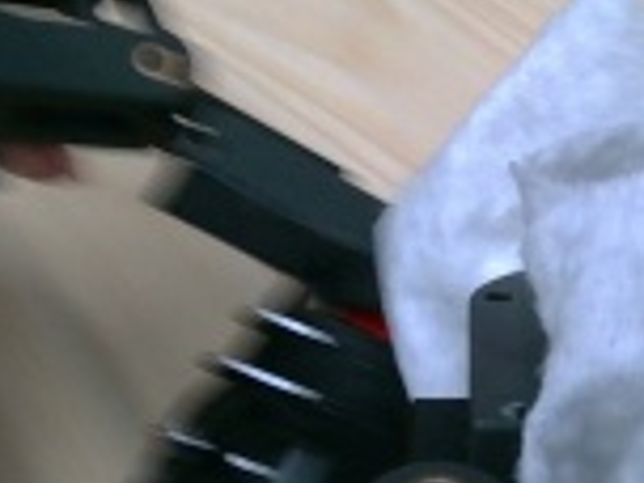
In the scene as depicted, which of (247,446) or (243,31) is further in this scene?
(243,31)

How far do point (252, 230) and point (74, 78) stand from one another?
0.029 metres

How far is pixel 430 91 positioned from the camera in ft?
0.685

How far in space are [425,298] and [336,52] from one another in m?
0.140

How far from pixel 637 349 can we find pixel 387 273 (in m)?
0.034

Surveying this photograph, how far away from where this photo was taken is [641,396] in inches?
2.85

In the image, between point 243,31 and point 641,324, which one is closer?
point 641,324

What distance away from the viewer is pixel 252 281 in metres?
0.188

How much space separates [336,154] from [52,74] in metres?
0.091

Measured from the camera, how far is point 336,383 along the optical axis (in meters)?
0.104

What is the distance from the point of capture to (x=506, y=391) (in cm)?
7.9

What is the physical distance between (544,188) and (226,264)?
11.3 centimetres

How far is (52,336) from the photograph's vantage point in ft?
0.630

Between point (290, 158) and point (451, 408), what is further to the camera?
point (290, 158)

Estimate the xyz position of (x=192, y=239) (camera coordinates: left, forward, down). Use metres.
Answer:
(0.026, 0.199, 0.000)

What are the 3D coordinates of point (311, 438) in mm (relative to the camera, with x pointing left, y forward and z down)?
(1, 101, 22)

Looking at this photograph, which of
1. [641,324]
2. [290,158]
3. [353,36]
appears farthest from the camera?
[353,36]

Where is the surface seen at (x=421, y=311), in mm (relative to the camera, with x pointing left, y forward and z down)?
(-10, 94, 7)

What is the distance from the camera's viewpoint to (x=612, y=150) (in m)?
0.085

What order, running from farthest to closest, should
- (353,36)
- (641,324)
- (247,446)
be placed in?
(353,36)
(247,446)
(641,324)

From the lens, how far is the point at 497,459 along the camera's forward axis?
0.252 ft

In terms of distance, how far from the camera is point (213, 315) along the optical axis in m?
0.185

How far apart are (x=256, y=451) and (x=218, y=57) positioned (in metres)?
0.149
